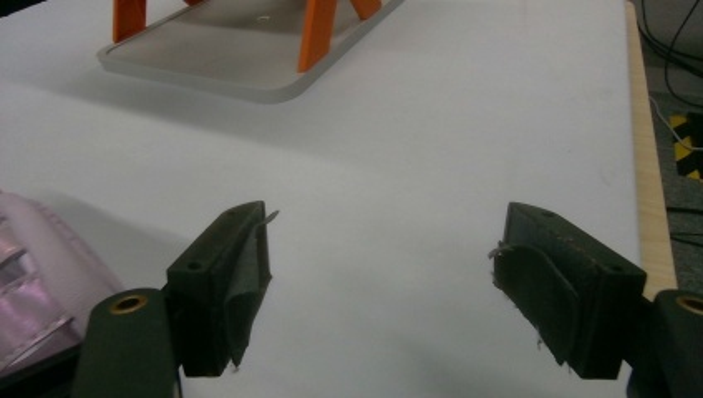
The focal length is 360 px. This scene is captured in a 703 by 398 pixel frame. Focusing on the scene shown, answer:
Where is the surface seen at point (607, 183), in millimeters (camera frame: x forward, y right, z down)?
(191, 137, -8)

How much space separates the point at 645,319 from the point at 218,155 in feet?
0.756

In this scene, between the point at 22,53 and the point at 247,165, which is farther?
the point at 22,53

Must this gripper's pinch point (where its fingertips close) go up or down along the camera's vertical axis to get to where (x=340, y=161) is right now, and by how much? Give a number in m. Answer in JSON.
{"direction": "up", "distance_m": 0.029}

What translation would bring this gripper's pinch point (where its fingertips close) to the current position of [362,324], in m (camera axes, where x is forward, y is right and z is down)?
(0.039, -0.004, 0.046)

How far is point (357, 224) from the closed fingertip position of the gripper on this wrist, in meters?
0.076

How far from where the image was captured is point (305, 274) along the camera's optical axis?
0.170 m

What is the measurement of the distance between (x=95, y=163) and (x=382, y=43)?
0.251 meters

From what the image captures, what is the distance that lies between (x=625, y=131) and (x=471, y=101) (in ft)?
0.307

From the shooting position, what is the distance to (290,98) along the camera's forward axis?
0.908ft

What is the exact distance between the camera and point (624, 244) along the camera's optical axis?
165 millimetres

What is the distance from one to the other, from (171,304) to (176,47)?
1.180ft

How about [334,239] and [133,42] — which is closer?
[334,239]

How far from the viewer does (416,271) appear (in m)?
0.166

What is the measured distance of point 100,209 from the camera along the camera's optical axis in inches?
8.46

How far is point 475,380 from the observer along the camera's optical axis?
132 millimetres

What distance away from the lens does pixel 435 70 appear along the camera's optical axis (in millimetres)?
287

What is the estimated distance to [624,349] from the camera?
0.223ft

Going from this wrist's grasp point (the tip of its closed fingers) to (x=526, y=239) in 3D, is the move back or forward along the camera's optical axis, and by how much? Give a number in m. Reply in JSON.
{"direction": "back", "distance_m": 0.025}

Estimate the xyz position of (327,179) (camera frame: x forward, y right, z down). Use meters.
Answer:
(0.213, -0.014, -0.011)

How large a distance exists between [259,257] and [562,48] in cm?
31.3

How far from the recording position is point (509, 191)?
19.3 cm

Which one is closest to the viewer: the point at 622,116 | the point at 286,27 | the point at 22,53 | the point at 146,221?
the point at 146,221

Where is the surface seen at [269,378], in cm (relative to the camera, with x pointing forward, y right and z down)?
(13.9, -3.2, 7.0)

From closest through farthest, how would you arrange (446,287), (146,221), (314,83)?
(446,287) < (146,221) < (314,83)

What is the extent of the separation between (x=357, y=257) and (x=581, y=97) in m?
0.197

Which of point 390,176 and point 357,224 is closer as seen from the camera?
point 357,224
